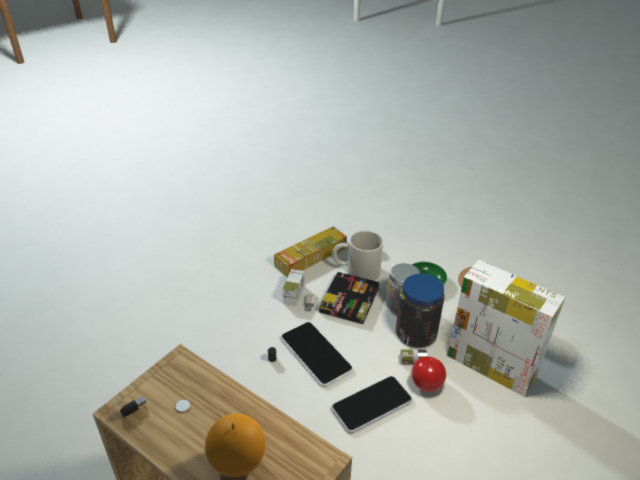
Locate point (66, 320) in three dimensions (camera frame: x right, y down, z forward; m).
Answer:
(-0.534, 0.170, 1.269)

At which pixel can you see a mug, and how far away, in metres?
[362,259], 1.331 metres

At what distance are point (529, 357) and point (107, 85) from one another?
1.79 m

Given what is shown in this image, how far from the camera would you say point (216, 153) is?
5.985ft

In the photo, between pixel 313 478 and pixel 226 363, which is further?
pixel 226 363

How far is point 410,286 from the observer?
1.17 m

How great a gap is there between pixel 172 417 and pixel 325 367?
0.43 m

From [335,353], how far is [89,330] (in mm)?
512

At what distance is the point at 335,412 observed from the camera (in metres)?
1.09

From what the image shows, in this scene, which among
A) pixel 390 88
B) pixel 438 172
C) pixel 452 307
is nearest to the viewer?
pixel 452 307

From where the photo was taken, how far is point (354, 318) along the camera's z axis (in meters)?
1.27

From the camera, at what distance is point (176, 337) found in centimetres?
123.5

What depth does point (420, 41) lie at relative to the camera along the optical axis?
259.6 cm

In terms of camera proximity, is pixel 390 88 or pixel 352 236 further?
pixel 390 88

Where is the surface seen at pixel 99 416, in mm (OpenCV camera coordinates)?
(-290, 232, 793)

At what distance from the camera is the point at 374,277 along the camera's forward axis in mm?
1371

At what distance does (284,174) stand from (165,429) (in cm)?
105.4

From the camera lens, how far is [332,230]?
146.4 cm
